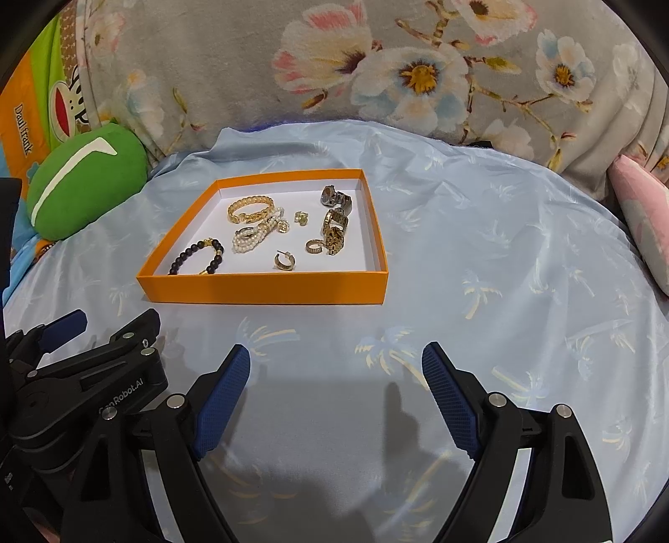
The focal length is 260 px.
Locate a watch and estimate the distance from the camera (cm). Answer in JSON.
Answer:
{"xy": [335, 219], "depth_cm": 26.4}

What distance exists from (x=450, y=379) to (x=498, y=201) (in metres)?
0.31

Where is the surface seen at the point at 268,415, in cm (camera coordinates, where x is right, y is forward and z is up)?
(-3.9, 12.9, -7.6)

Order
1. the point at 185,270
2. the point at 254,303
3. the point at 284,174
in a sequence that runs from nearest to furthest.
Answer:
the point at 254,303 → the point at 185,270 → the point at 284,174

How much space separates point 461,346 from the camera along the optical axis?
0.519 feet

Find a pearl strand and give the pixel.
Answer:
(253, 236)

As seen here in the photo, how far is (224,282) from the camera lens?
17.4 cm

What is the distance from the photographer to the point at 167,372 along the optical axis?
144 millimetres

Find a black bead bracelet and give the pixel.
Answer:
[197, 259]

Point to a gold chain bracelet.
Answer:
(250, 210)

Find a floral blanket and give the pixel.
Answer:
[418, 63]

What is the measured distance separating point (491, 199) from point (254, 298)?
1.045 ft

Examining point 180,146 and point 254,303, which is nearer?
point 254,303

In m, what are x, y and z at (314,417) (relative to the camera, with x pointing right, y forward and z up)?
(-0.012, 0.129, -0.075)

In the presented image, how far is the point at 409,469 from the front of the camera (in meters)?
0.10

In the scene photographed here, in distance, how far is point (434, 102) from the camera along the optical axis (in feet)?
1.20

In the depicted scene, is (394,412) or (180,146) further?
(180,146)

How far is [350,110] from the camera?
0.41 meters

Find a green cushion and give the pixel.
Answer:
(86,184)

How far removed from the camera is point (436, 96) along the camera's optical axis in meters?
0.35

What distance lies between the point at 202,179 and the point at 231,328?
0.34 meters

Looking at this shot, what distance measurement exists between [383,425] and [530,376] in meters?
0.11

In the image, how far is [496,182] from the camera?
1.035ft
